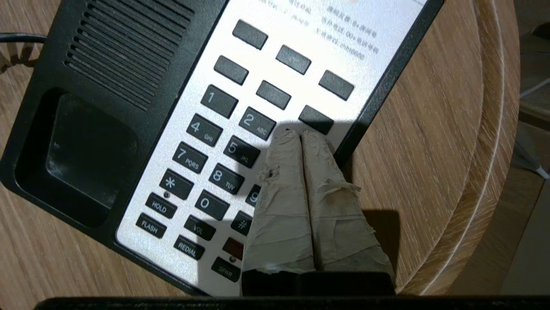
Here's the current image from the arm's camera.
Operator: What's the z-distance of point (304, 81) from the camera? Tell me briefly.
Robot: Roughly 0.121 meters from the viewpoint.
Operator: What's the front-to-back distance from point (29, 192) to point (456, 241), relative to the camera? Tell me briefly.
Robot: Looks like 0.026 meters.
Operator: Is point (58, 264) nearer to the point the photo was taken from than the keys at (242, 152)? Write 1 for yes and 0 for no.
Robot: 0
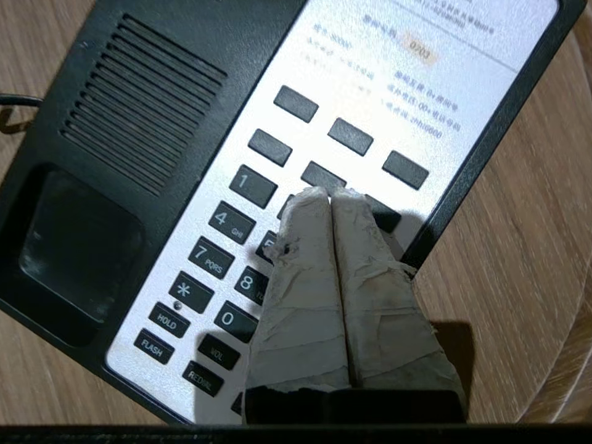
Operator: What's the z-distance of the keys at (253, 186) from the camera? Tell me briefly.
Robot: Roughly 0.138 meters from the viewpoint.
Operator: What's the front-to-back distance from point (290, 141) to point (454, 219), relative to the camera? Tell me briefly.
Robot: Looks like 0.048 meters.
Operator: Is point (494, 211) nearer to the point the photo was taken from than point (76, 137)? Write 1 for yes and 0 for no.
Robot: 0
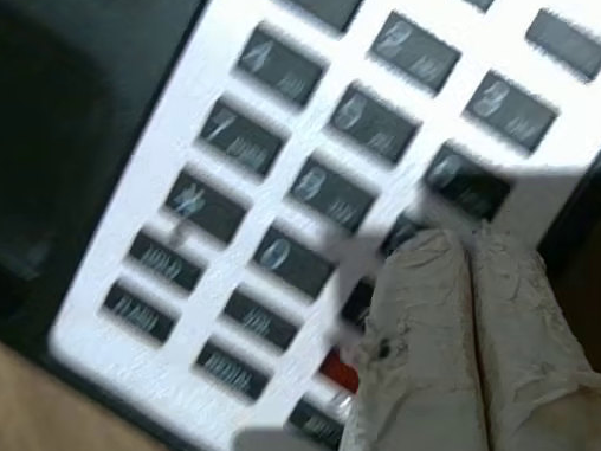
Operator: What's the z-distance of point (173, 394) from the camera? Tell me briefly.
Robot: Roughly 0.159 meters from the viewpoint.
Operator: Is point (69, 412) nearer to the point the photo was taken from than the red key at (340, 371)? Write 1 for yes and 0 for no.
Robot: 0
